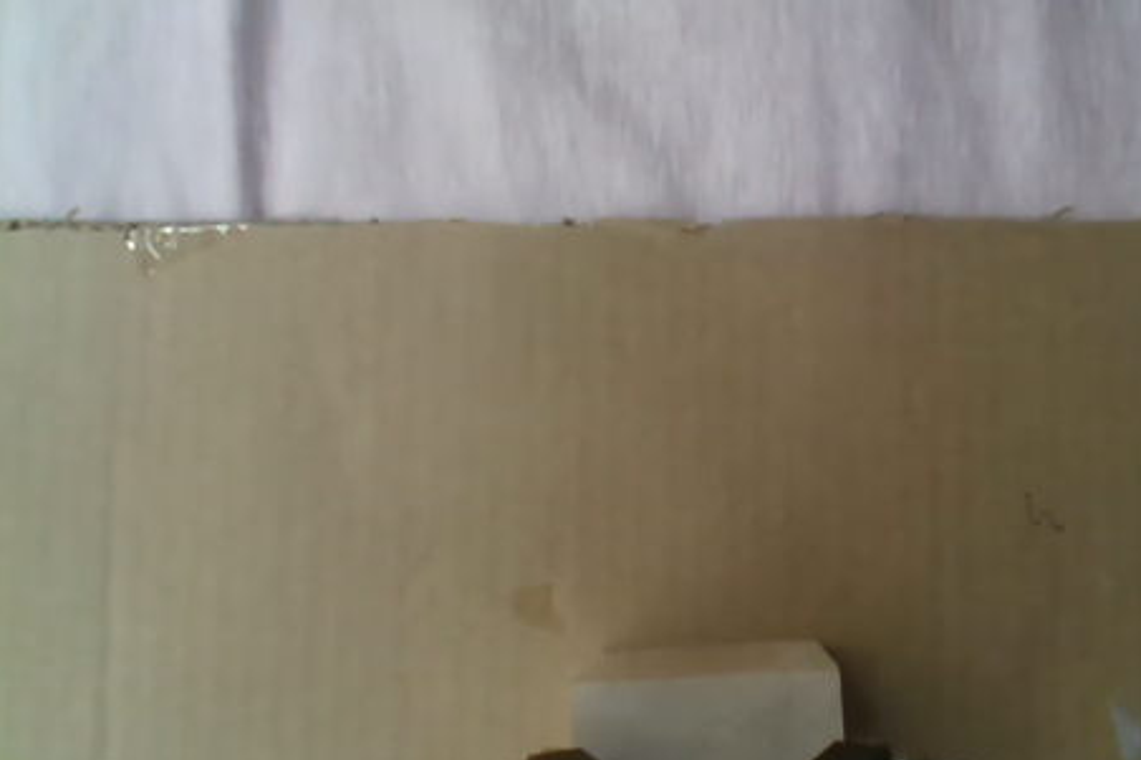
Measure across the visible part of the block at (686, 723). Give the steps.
True size ≈ 5.7 cm
Endpoints: (574, 726), (841, 720)
Size in the image = √((841 - 574)² + (726 - 720)²) = 267 px
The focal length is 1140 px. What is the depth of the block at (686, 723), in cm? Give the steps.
Depth = focal length · true size / size in the image = 1140 · 5.7 / 267 = 24.3 cm
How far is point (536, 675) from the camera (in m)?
0.304
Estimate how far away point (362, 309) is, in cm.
31.2
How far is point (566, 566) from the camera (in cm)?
30.6
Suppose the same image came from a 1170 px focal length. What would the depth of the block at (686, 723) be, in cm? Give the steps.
Depth = focal length · true size / size in the image = 1170 · 5.7 / 267 = 25.0 cm
